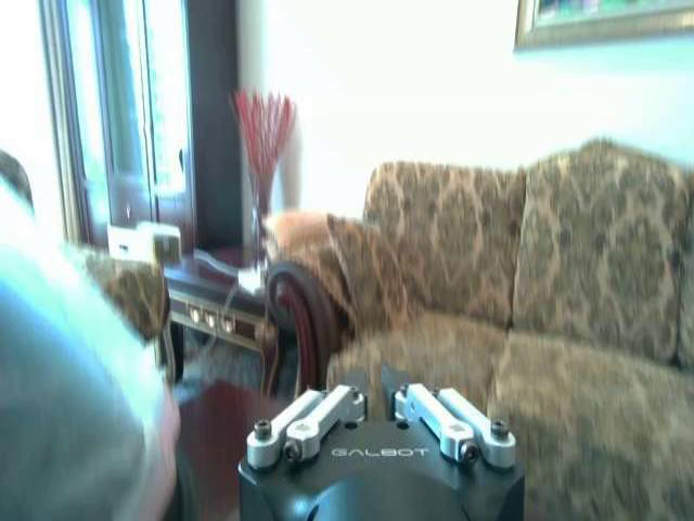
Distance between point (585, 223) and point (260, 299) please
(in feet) 4.4 feet
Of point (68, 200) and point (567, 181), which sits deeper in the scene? point (68, 200)
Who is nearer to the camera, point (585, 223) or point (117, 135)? point (585, 223)
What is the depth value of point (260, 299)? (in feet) 5.0 feet
